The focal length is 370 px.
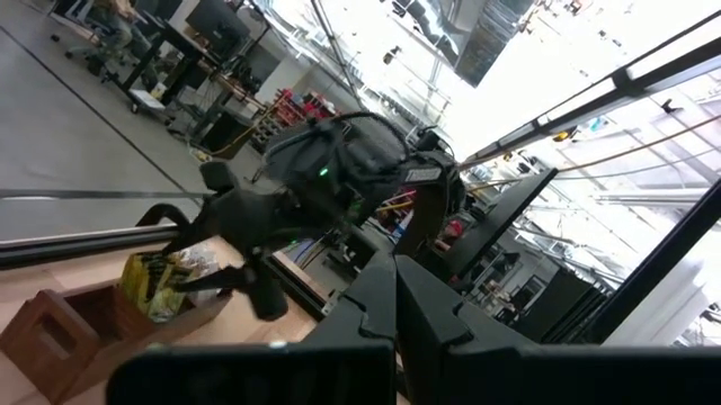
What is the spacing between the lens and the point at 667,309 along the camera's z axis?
270.4 centimetres

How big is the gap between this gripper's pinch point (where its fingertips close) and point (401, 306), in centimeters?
2.6

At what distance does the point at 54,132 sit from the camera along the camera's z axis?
84.46 inches

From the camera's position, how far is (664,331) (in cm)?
268.7

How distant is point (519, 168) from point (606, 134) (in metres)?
0.828

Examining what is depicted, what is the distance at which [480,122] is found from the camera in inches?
155.55

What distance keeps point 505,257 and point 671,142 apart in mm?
1766

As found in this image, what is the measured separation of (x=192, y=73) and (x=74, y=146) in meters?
1.703

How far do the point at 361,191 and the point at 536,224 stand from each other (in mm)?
4057

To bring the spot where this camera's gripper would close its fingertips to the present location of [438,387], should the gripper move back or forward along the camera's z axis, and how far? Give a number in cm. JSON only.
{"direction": "back", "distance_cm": 4.5}

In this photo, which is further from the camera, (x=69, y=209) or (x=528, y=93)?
(x=528, y=93)

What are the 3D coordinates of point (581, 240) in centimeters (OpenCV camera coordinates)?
(233.1, 36.7, 387.3)

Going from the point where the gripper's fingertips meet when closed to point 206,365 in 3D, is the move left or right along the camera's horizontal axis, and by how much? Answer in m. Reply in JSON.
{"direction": "left", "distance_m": 0.025}

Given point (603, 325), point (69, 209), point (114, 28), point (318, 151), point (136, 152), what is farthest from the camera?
point (114, 28)

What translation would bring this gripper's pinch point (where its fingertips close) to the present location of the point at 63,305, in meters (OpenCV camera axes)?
(-0.270, 0.067, 0.203)

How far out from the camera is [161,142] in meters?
3.120

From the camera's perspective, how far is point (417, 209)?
677 millimetres

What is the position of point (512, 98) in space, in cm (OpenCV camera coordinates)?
(142.3, -103.2, 348.7)

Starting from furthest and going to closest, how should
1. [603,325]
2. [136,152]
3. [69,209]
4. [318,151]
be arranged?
[136,152] > [69,209] > [603,325] > [318,151]

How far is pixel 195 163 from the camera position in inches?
129.41

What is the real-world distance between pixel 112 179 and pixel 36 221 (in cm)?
69.6

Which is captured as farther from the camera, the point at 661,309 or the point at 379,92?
the point at 379,92

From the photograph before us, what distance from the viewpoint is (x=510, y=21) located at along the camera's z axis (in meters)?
2.500

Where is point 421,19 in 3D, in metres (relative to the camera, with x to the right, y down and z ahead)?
(0.536, -1.719, 3.348)

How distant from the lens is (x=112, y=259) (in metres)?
0.471

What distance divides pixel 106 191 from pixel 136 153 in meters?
0.750
